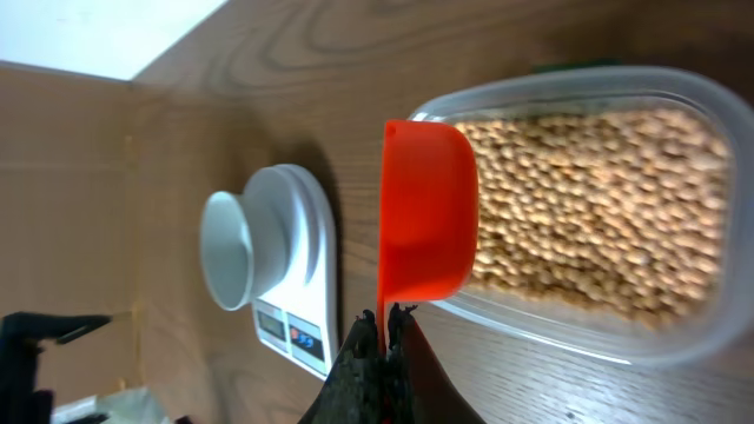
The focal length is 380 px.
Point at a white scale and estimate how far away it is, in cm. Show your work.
Location: (295, 306)
Edge pixels: (285, 164), (300, 365)
Size in the image = √((300 - 285)² + (365 - 164)²) = 202 px
True size ≈ 22.3 cm
Depth = focal length · true size / size in the image = 380 · 22.3 / 202 = 42.0 cm
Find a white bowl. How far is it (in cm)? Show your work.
Location: (252, 254)
Edge pixels: (243, 200), (243, 305)
Size in the image = 305 - 200 = 105 px
True size ≈ 9.9 cm
Depth = focal length · true size / size in the image = 380 · 9.9 / 105 = 35.8 cm
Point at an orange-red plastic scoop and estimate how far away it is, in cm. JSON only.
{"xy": [428, 201], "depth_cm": 9.7}
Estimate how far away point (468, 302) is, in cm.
20.2
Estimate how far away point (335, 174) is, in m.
0.39
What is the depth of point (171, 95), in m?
0.74
